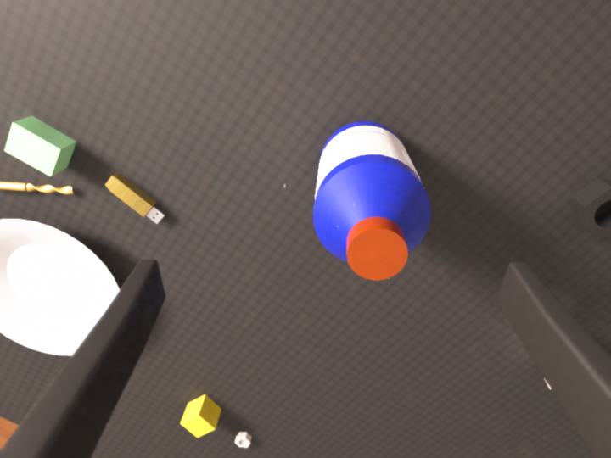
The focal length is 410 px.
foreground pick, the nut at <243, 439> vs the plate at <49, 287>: the plate
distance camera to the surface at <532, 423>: 450 mm
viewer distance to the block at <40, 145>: 318 mm
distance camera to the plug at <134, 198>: 347 mm
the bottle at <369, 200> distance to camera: 217 mm
